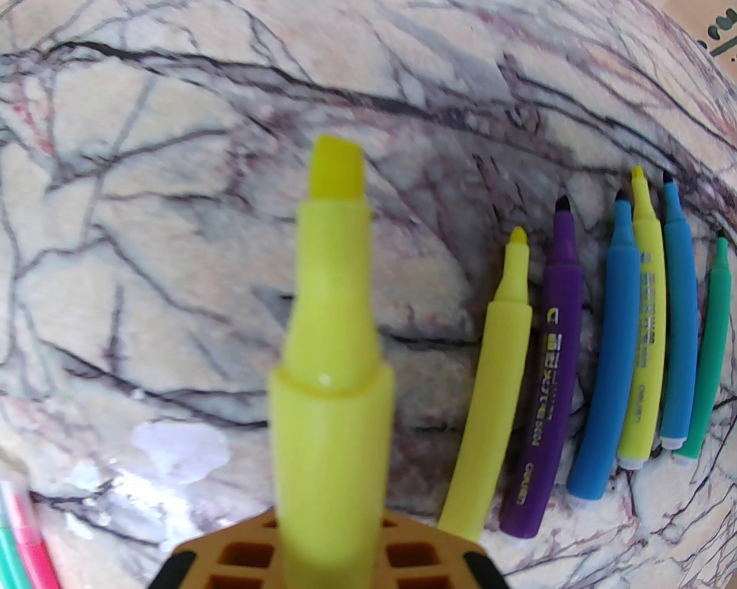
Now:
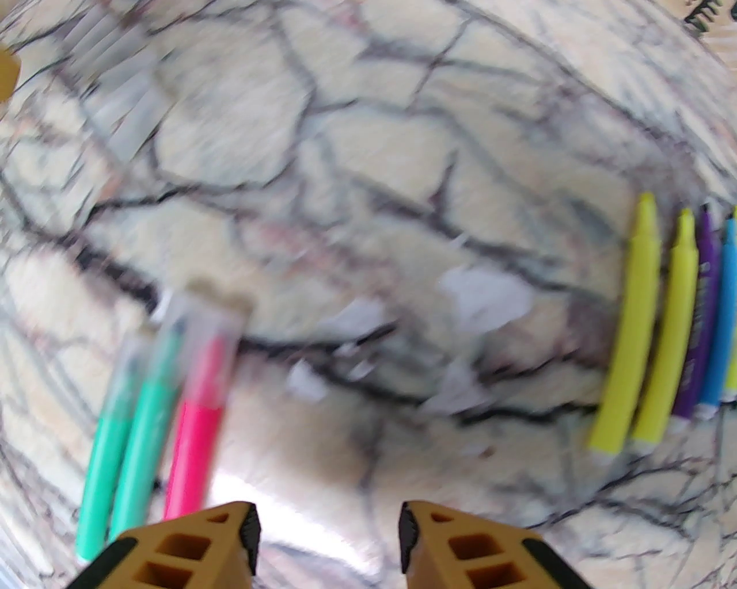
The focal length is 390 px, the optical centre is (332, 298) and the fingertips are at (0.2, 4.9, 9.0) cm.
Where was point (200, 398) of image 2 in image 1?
[25, 538]
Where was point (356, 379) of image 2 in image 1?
[104, 525]
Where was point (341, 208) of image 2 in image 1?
[48, 379]
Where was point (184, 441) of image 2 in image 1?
[30, 568]
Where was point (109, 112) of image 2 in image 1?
out of view
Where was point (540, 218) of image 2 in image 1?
[224, 342]
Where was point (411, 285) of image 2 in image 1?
[111, 446]
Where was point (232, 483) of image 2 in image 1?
out of view
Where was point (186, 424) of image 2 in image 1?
[25, 556]
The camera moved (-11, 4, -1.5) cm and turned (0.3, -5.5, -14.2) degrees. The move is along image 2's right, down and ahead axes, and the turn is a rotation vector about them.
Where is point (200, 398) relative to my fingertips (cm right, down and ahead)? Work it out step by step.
Match in image 1: (25, 538)
Lens distortion: too large to triangulate
Estimated depth ≈ 13.2 cm
Right of the camera ≈ -4.8 cm
Down from the camera ≈ 3.6 cm
From the fingertips = (right, down, depth) − fingertips = (-4.8, 3.6, 13.2) − (0.2, 4.9, 9.0) = (-5.0, -1.3, 4.2) cm
Would closing now pinch that exact spot? no
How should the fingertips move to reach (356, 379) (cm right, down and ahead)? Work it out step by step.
Match in image 1: (104, 525)
Lens distortion: too large to triangulate
Estimated depth ≈ 13.8 cm
Right of the camera = (x − centre x) × depth ÷ focal length = (356 − 332) × 13.8 ÷ 390 = 0.8 cm
Down from the camera = (y − centre y) × depth ÷ focal length = (379 − 298) × 13.8 ÷ 390 = 2.9 cm
From the fingertips = (right, down, depth) − fingertips = (0.8, 2.9, 13.8) − (0.2, 4.9, 9.0) = (0.6, -2.0, 4.8) cm
Would closing now pinch that exact spot? no
